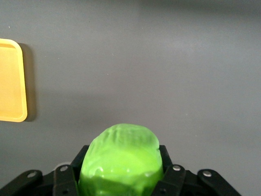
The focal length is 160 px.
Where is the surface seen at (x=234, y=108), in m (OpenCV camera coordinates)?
(0.338, 0.034, 0.515)

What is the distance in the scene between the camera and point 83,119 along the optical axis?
54.5 centimetres

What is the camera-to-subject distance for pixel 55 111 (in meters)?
0.542

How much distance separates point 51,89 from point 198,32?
498 millimetres

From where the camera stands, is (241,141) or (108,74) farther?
(241,141)

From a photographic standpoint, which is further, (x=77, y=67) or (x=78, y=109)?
(x=78, y=109)

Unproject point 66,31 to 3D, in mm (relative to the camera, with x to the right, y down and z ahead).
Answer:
(-198, -204, 477)

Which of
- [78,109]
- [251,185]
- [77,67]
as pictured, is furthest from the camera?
[251,185]

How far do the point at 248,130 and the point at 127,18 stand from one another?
540mm

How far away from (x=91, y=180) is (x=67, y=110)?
468 mm

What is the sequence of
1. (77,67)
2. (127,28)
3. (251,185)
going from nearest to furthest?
1. (127,28)
2. (77,67)
3. (251,185)

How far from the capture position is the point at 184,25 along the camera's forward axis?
461mm

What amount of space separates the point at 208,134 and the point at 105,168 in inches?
20.41

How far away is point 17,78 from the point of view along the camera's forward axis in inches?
20.35

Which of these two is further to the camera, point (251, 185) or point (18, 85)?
point (251, 185)

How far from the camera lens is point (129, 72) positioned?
500 millimetres

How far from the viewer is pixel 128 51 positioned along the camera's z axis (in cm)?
48.5

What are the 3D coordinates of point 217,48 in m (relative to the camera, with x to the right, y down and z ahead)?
(0.260, -0.150, 0.473)

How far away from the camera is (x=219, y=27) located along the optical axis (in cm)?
45.9

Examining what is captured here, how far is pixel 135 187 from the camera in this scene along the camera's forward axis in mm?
111

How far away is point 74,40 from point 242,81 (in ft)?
1.768

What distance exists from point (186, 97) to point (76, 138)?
1.324 feet

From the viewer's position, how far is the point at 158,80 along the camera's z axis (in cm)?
50.3
